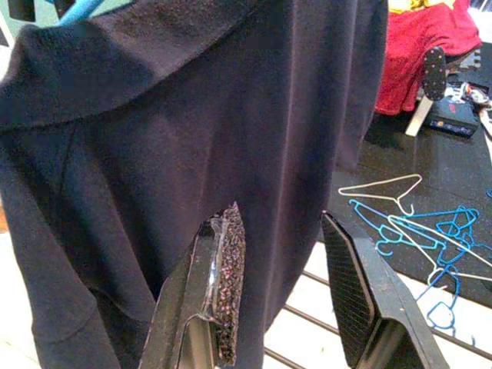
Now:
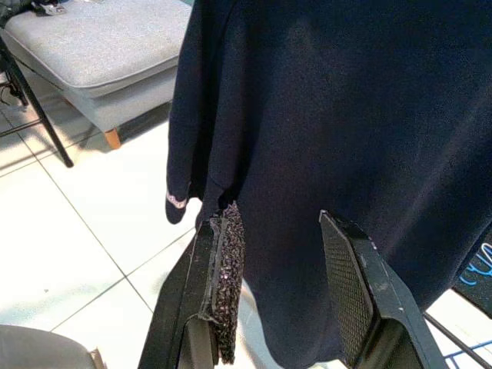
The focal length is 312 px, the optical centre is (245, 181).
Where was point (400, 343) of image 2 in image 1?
on the gripper
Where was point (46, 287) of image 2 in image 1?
out of view
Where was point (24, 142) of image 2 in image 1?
out of view
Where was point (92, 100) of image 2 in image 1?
out of view
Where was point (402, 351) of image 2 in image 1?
on the gripper
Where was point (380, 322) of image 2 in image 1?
on the gripper
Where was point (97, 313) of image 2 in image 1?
out of view
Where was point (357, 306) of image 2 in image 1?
on the gripper
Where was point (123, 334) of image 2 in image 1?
out of view
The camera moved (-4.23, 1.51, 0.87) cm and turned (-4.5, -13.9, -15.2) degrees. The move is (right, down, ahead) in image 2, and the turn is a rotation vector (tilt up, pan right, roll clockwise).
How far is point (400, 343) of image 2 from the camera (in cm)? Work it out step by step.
Same point in image 1: it moves with the camera, so can't triangulate
Depth by eye ≈ 6.6 cm
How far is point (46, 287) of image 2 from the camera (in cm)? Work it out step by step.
Same point in image 1: out of view, so can't triangulate
Depth by eye ≈ 78.6 cm
